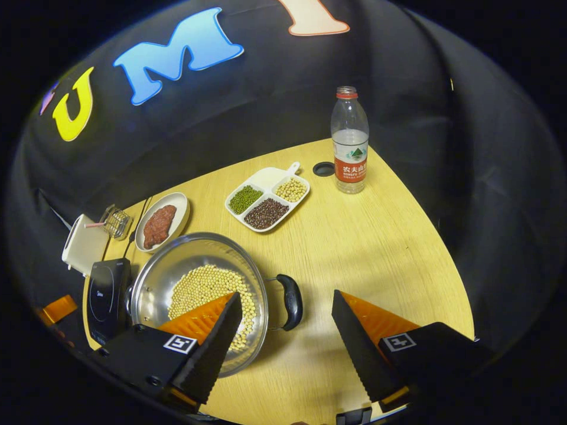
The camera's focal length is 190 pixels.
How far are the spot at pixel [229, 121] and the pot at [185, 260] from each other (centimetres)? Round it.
Around 42 centimetres

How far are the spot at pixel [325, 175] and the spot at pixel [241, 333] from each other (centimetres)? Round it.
Around 38 centimetres

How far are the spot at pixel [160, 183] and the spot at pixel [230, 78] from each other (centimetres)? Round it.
Around 46 centimetres

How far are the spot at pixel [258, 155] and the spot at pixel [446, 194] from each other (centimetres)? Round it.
Around 69 centimetres

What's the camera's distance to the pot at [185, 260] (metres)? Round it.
Around 0.31 metres

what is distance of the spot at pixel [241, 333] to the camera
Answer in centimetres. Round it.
Around 23 centimetres

